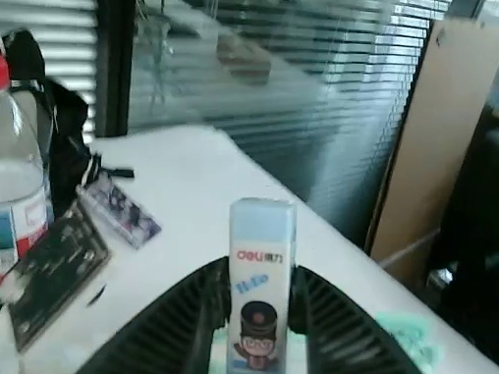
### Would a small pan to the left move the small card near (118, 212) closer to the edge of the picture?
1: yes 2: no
2: no

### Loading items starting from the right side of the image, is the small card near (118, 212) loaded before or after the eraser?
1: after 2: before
1: after

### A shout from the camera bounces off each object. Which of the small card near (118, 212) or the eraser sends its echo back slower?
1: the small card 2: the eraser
1: the small card

